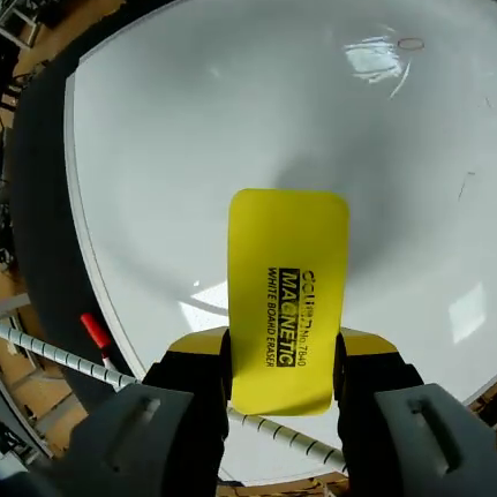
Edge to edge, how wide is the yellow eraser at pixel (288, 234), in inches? 1.7
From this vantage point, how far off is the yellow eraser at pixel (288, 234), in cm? 8.8
